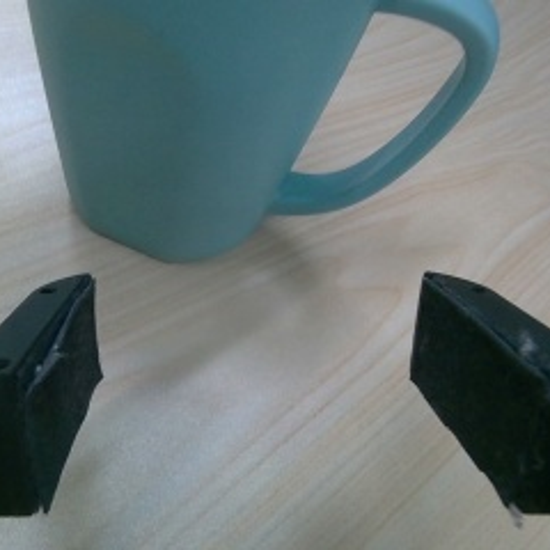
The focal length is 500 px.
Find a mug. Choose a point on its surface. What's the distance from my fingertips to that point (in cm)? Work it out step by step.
Where the fingertips would meet: at (251, 308), depth ≈ 11.4 cm
Mug: at (202, 115), depth ≈ 11.1 cm
Forward = object depth - fingertip depth = 11.1 - 11.4 = -0.3 cm
Right of the fingertips ≈ -1.1 cm
Down from the fingertips ≈ -4.3 cm
Straight-line distance = √(forward² + right² + down²) = √((-0.3)² + (-1.1)² + (-4.3)²) = 4.4 cm
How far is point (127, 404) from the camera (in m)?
0.14
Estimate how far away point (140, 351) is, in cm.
14.4
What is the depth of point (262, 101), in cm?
11.1
